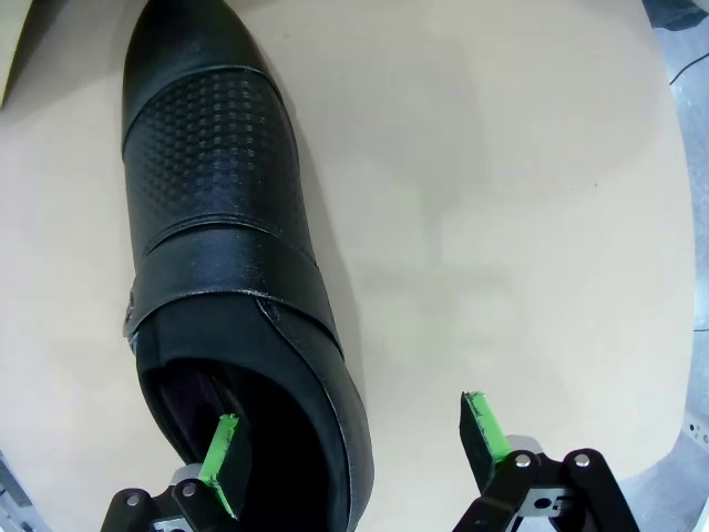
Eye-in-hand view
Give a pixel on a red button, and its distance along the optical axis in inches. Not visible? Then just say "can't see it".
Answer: can't see it
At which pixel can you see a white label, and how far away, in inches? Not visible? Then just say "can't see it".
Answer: can't see it
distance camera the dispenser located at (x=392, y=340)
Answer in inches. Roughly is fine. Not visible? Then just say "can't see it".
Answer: can't see it
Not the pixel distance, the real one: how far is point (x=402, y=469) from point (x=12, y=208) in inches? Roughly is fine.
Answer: 12
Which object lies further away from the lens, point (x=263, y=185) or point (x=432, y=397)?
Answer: point (x=432, y=397)
